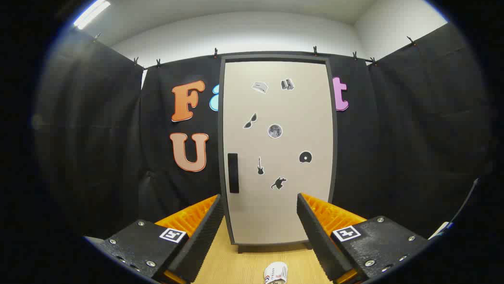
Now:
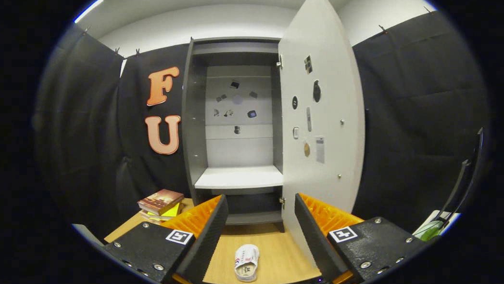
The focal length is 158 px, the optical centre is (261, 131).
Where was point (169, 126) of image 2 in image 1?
[195, 144]
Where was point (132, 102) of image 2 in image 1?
[155, 117]
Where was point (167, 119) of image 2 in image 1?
[194, 136]
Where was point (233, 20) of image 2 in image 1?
[258, 29]
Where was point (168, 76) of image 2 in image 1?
[193, 91]
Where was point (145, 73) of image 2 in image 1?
[169, 86]
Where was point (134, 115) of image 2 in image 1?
[158, 131]
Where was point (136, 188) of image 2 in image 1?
[160, 204]
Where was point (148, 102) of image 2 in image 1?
[173, 118]
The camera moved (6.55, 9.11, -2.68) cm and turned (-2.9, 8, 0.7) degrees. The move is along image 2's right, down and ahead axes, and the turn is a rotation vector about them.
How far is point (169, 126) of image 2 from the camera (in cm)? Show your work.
In image 1: (195, 144)
Lens distortion: too large to triangulate
Estimated depth ≈ 93.1 cm
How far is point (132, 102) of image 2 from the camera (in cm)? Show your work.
In image 1: (155, 117)
Lens distortion: too large to triangulate
Estimated depth ≈ 88.0 cm
